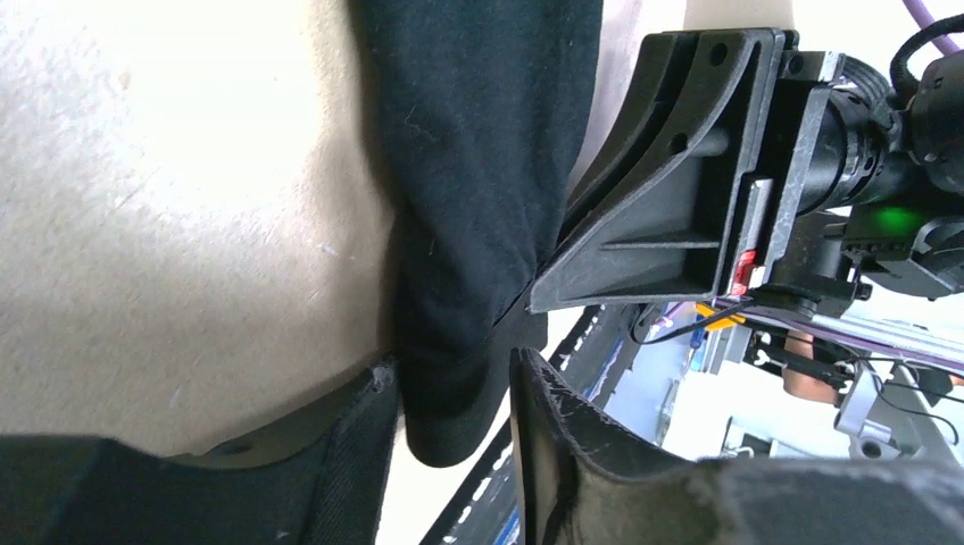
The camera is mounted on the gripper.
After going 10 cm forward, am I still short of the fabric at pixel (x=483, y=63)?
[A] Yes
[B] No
B
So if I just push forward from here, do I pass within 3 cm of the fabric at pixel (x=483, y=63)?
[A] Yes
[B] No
B
